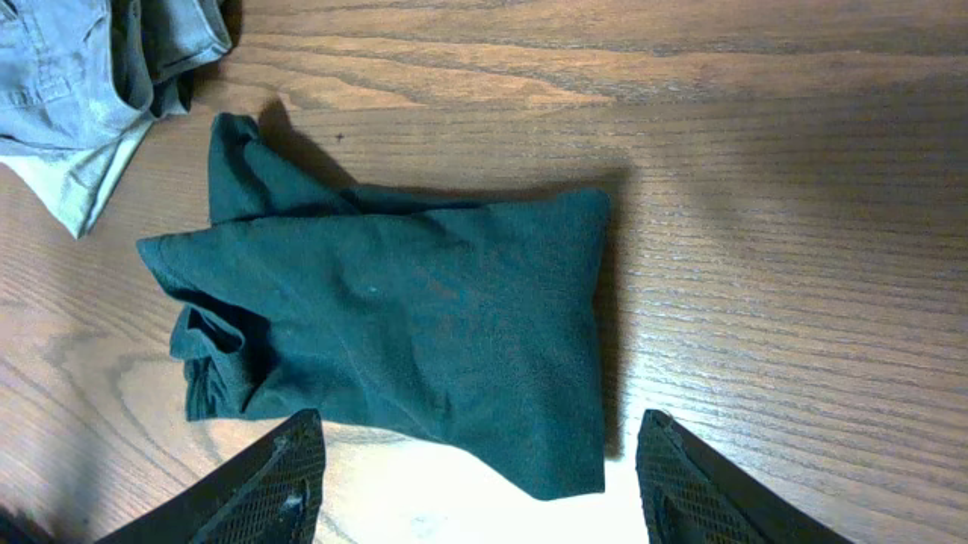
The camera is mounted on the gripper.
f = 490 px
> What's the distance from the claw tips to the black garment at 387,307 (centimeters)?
13.8 centimeters
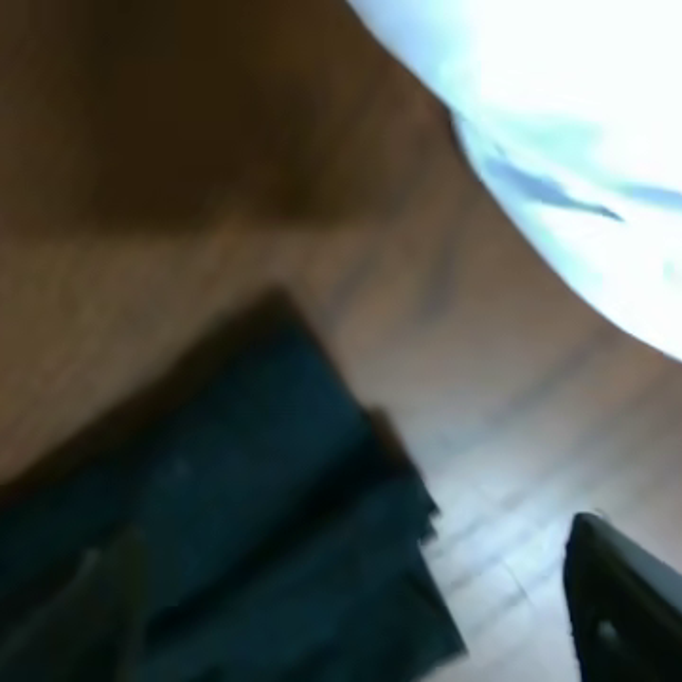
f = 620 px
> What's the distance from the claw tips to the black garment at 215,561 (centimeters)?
9.7 centimeters
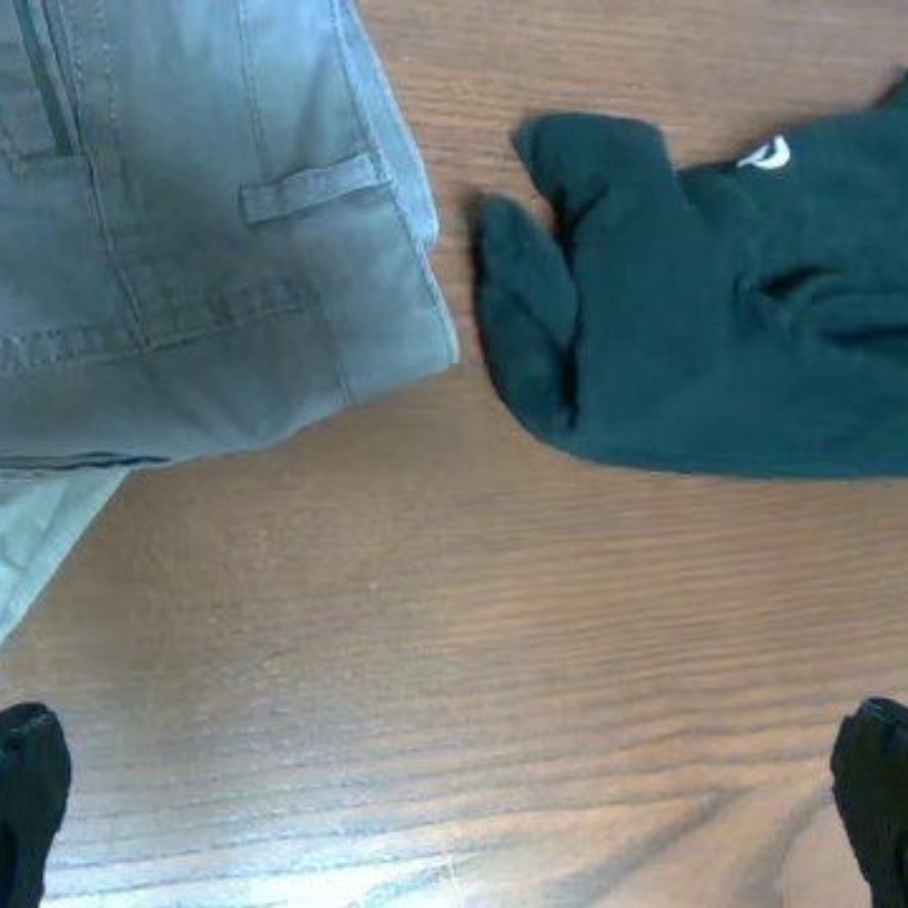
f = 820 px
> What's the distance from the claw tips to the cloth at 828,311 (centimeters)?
35.4 centimeters
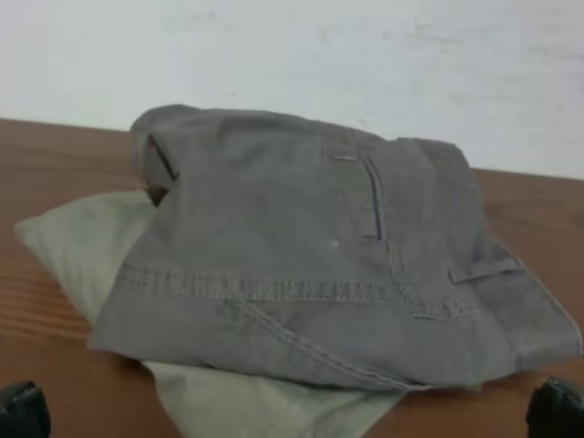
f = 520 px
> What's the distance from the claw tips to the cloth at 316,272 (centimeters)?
16.3 centimeters
